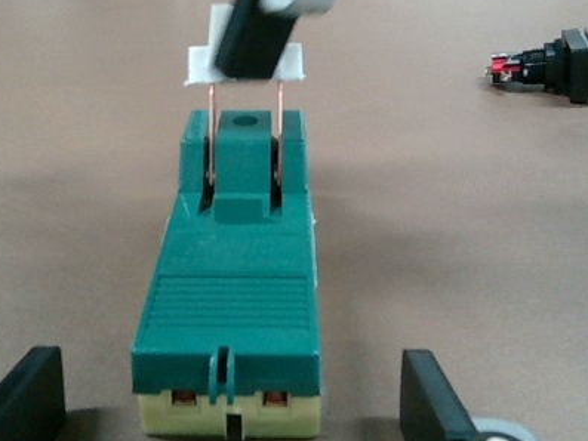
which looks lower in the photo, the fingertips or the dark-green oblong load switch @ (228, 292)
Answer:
In the photo, the fingertips appear lower than the dark-green oblong load switch @ (228, 292).
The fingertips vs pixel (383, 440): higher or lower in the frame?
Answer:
The fingertips are higher in the frame.
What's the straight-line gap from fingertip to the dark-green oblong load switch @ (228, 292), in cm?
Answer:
I'd put it at 3.6 cm.
